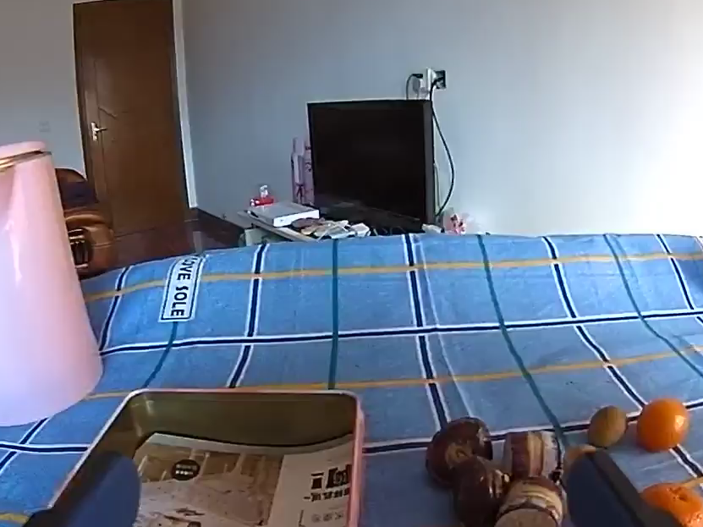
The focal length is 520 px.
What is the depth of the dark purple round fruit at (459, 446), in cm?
30.3
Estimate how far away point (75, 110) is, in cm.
354.9
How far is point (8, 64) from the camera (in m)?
3.069
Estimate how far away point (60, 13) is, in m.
3.179
